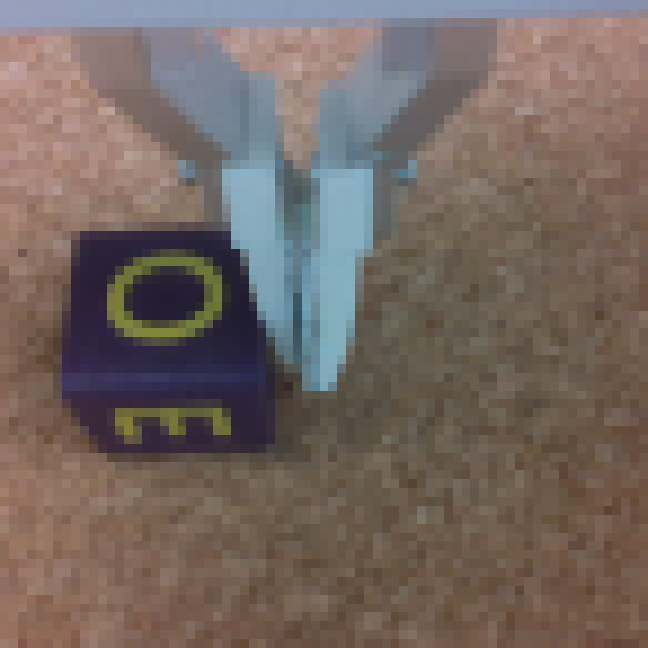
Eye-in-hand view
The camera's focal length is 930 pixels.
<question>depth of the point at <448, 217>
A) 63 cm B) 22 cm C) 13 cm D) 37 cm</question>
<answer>B</answer>
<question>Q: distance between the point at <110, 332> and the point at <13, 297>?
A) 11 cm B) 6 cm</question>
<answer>B</answer>
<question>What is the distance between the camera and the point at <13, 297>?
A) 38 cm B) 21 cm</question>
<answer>B</answer>
